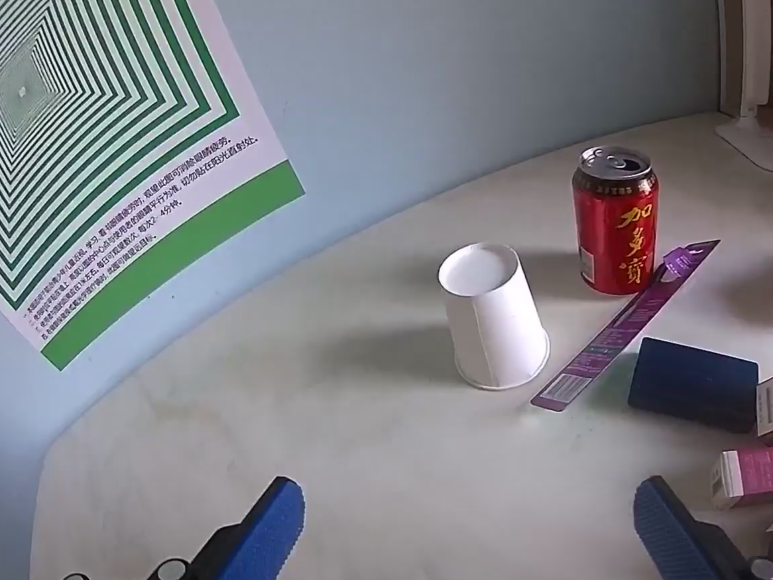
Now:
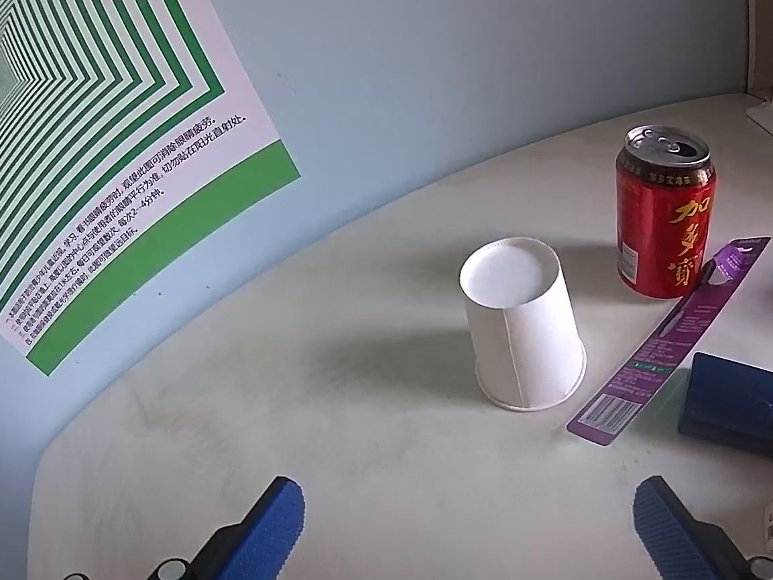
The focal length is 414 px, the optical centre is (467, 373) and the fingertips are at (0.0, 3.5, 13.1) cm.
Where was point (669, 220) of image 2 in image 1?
[616, 226]
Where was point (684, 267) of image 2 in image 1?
[634, 266]
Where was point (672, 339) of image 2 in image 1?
[623, 328]
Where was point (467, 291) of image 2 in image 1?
[444, 284]
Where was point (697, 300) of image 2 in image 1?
[648, 295]
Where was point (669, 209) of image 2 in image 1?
[616, 216]
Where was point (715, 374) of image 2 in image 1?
[661, 355]
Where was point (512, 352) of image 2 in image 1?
[481, 336]
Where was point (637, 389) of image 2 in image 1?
[590, 368]
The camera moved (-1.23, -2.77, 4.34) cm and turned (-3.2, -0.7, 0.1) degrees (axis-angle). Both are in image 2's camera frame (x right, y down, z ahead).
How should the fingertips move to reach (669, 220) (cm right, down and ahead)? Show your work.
In image 1: (616, 226)
Lens distortion: too large to triangulate
Depth ≈ 21.3 cm
Right of the camera ≈ 12.0 cm
Down from the camera ≈ -9.1 cm
From the fingertips = (right, down, depth) - fingertips = (12.0, -9.1, 21.3) - (0.0, 3.5, 13.1) = (12.0, -12.6, 8.2) cm
If I closed now, would that point be between the fingertips? no
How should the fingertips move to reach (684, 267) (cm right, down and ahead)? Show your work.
In image 1: (634, 266)
Lens distortion: too large to triangulate
Depth ≈ 24.1 cm
Right of the camera ≈ 14.3 cm
Down from the camera ≈ -7.0 cm
From the fingertips = (right, down, depth) - fingertips = (14.3, -7.0, 24.1) - (0.0, 3.5, 13.1) = (14.3, -10.5, 11.0) cm
If I closed now, would that point be between the fingertips? no
